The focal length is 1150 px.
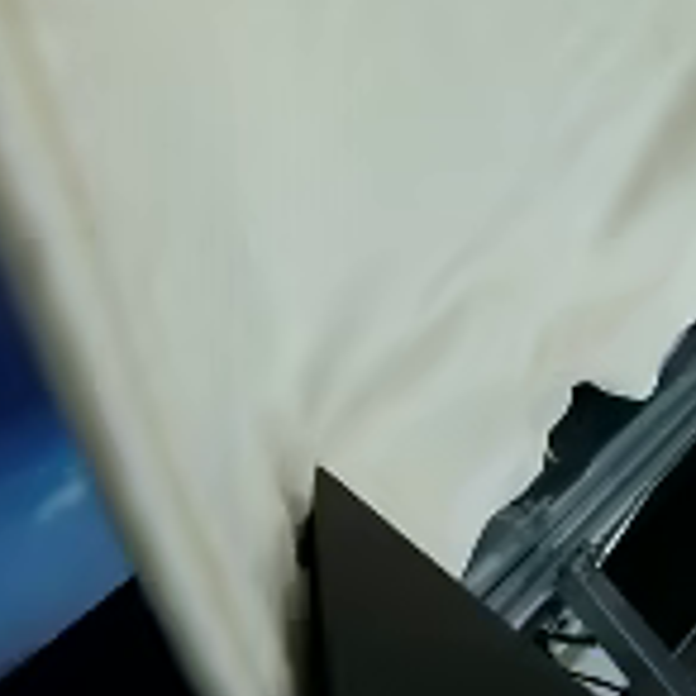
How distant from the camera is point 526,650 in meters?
0.12

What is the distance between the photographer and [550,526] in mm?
621

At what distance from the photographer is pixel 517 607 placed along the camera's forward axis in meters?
0.63

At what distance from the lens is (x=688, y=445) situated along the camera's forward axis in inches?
28.84

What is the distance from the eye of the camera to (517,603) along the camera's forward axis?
629mm

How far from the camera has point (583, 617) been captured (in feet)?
2.10
